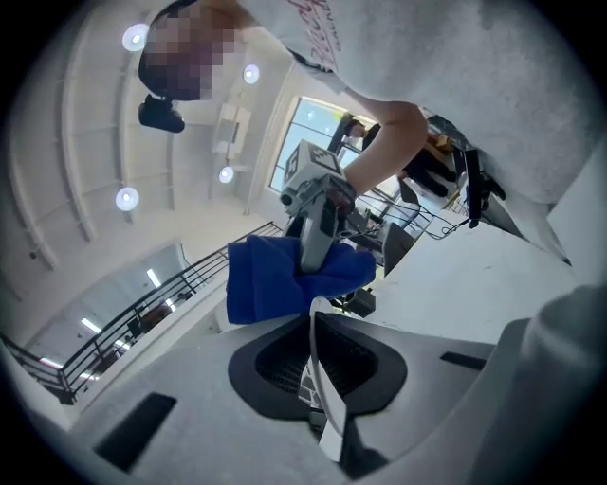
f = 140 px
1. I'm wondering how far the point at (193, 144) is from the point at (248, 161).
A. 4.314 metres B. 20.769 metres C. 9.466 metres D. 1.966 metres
D. 1.966 metres
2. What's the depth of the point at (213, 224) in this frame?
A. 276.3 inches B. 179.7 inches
B. 179.7 inches
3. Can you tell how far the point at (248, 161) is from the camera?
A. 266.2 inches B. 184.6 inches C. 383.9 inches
B. 184.6 inches
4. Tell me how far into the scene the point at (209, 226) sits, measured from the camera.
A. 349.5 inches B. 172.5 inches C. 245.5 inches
B. 172.5 inches
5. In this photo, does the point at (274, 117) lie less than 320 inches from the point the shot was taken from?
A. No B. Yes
B. Yes
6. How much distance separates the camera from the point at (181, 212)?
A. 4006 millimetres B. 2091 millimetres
A. 4006 millimetres
